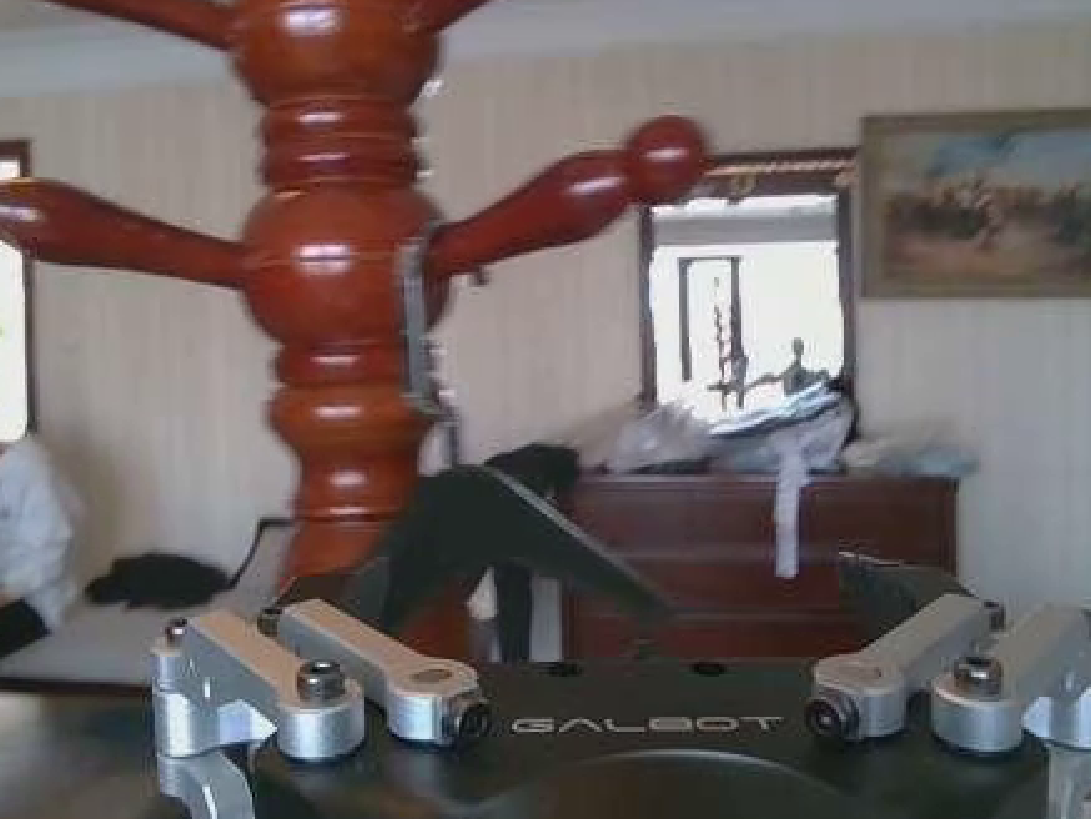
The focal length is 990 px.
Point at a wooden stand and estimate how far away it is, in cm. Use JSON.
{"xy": [328, 31], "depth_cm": 35.8}
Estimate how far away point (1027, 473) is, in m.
3.26
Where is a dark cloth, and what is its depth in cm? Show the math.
Pixel: (151, 580)
Opposite edges: (91, 581), (228, 581)
Apparent size = 228 - 91 = 137 px
Actual size: about 50.2 cm
Depth = focal length * actual size / apparent size = 990 * 50.2 / 137 = 362.8 cm
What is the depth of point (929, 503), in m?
2.85
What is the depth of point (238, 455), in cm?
371.9
